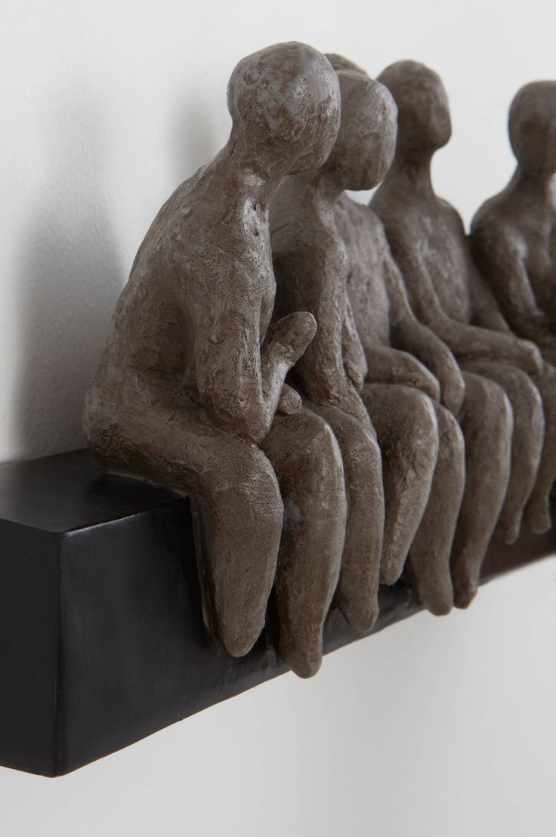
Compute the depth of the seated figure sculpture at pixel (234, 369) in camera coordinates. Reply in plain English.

Its depth is about 15.9 inches.

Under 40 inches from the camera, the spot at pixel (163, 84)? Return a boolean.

true

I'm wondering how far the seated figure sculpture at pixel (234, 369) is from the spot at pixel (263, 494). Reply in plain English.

I'd say 1.3 inches.

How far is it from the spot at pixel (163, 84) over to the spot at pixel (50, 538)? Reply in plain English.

6.5 inches

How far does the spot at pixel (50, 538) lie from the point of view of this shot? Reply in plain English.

Around 15.2 inches.

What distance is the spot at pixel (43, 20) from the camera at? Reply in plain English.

Somewhere near 17.3 inches.

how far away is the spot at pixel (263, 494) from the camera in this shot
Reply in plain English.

Roughly 16.2 inches from the viewpoint.

